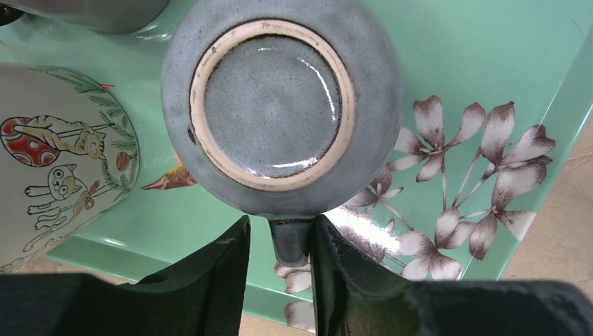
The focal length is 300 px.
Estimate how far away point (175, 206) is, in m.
0.20
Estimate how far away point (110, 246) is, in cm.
21.8
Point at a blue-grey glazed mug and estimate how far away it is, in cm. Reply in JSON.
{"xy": [282, 94], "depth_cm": 9.8}
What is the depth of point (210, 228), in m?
0.21
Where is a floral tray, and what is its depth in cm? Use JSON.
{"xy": [495, 55], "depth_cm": 16.5}
